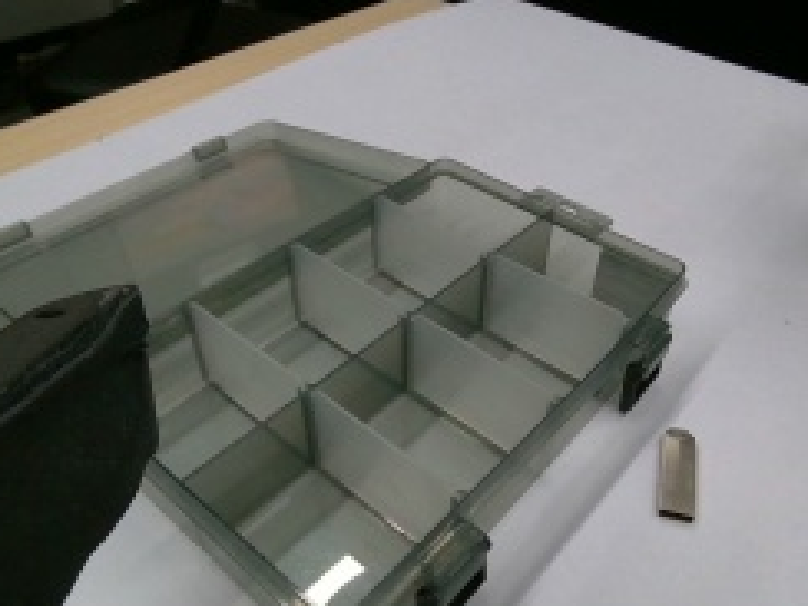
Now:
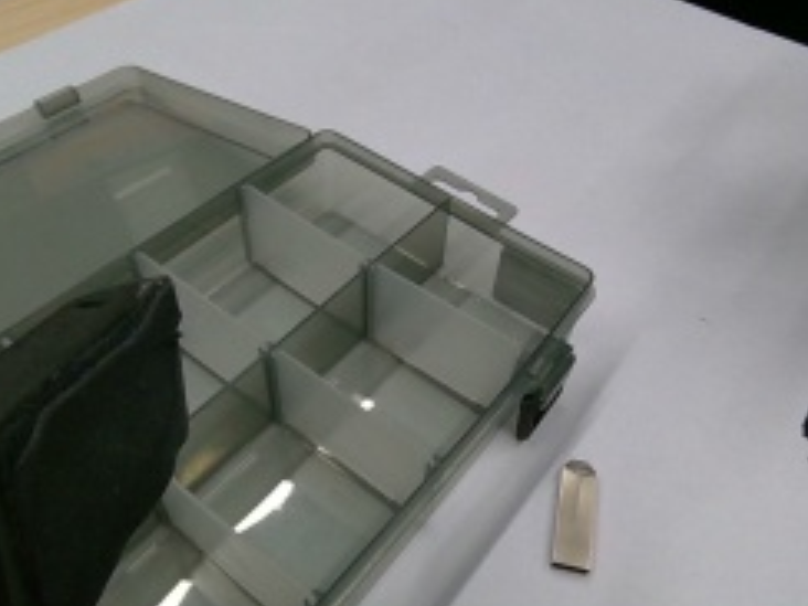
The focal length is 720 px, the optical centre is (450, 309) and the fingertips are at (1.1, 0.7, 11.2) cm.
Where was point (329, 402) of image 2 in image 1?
[464, 361]
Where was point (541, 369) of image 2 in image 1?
[643, 340]
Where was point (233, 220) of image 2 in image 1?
[364, 233]
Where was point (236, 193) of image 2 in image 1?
[369, 207]
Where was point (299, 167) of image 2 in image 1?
[417, 190]
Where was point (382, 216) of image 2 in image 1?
[491, 227]
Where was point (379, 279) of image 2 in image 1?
[497, 268]
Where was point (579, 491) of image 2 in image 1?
[681, 452]
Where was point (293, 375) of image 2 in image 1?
[430, 338]
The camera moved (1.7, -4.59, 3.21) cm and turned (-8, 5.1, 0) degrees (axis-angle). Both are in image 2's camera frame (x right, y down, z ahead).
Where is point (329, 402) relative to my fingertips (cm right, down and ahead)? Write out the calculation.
Same point in image 1: (464, 361)
Lens distortion: small
Corrected for the turn = (464, 361) rotated by (8, -5.1, 0) degrees = (400, 260)
Shift in y = 260 − 402 = -142 px
Pixels from centre = 260 − 309 = -49 px
Depth = (focal length × move down − pixels from centre × move ahead) ÷ shift = (720 × (-4.59) − (-49) × 3.21) ÷ (-142) = (-3304.8 − (-157.29)) ÷ (-142) = -3147.51 ÷ (-142) = 22.2 cm
Right of the camera = (x − centre x) × depth ÷ focal length = (329 − 450) × 22.2 ÷ 720 = -3.7 cm
Down from the camera = (y − centre y) × depth ÷ focal length = (402 − 309) × 22.2 ÷ 720 = 2.9 cm
Offset = (right, down, depth) − fingertips = (-3.7, 2.9, 22.2) − (1.1, 0.7, 11.2) = (-4.8, 2.2, 11.0) cm
Is that point where the fingertips would close? no
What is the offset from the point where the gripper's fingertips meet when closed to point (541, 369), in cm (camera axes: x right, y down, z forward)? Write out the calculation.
Same point in image 1: (643, 340)
Lens distortion: small
Corrected for the turn = (643, 340) rotated by (8, -5.1, 0) degrees = (576, 240)
Shift in y = 240 − 369 = -129 px
Pixels from centre = 240 − 309 = -69 px
Depth = (focal length × move down − pixels from centre × move ahead) ÷ shift = (720 × (-4.59) − (-69) × 3.21) ÷ (-129) = (-3304.8 − (-221.49)) ÷ (-129) = -3083.31 ÷ (-129) = 23.9 cm
Right of the camera = (x − centre x) × depth ÷ focal length = (541 − 450) × 23.9 ÷ 720 = 3.0 cm
Down from the camera = (y − centre y) × depth ÷ focal length = (369 − 309) × 23.9 ÷ 720 = 2.0 cm
Offset = (right, down, depth) − fingertips = (3.0, 2.0, 23.9) − (1.1, 0.7, 11.2) = (1.9, 1.3, 12.7) cm
Is that point where the fingertips would close? no
